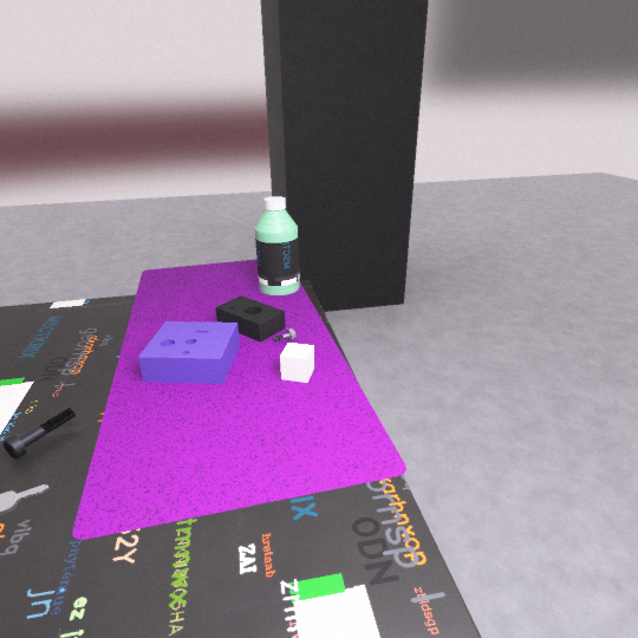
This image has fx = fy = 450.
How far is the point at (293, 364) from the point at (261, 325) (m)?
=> 0.095 m.
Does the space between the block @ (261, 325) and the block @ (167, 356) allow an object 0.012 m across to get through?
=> Yep.
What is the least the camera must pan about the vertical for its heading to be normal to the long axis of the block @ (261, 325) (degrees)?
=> 38 degrees.
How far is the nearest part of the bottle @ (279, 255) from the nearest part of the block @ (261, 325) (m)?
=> 0.065 m.
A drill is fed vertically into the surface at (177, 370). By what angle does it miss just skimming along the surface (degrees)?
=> 0 degrees.
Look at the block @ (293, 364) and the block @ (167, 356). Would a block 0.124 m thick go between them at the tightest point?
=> Nope.
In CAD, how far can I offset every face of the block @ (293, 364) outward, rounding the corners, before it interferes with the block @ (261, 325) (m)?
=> 0.063 m.
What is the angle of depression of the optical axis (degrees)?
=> 27 degrees.
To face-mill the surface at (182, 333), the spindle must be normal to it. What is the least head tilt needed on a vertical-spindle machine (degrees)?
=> 1 degree.
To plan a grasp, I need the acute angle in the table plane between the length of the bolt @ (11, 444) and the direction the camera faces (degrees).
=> 30 degrees.
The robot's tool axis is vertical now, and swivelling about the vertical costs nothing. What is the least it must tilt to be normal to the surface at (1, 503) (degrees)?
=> 1 degree.
